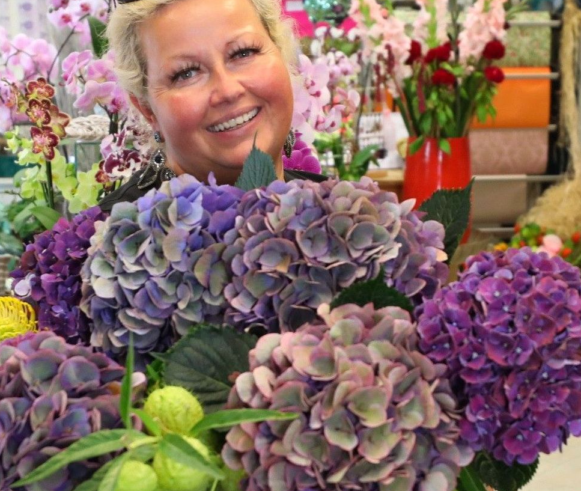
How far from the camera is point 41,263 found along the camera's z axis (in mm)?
1229

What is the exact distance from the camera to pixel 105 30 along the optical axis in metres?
2.34

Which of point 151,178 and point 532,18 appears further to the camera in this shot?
point 532,18

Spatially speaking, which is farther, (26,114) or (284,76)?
(26,114)

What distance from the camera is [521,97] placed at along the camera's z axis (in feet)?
23.4

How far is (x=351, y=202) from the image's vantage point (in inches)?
41.8

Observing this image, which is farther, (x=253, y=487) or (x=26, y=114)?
(x=26, y=114)

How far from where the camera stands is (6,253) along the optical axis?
4201mm

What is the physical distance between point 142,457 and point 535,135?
6465mm

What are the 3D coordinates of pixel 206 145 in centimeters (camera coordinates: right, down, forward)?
(-9, -11, 149)

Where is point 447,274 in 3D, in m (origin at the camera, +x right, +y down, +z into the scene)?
(0.13, 0.02, 1.13)

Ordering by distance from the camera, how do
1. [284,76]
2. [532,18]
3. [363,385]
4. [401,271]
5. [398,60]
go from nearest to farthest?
[363,385] < [401,271] < [284,76] < [398,60] < [532,18]

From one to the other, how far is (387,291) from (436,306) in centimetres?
5

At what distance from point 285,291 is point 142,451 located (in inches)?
8.1

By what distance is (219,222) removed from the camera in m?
1.07

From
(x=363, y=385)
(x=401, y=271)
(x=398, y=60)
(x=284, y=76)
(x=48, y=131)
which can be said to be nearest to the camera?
(x=363, y=385)

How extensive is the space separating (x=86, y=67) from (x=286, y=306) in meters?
1.59

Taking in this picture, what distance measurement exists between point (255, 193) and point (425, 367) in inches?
8.6

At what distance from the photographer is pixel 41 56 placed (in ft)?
8.86

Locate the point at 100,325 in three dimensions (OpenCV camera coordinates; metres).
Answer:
(-0.16, 0.07, 1.13)

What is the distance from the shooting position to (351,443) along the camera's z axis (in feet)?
2.95

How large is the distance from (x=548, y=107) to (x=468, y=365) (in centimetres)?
639

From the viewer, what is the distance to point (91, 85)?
2.46m
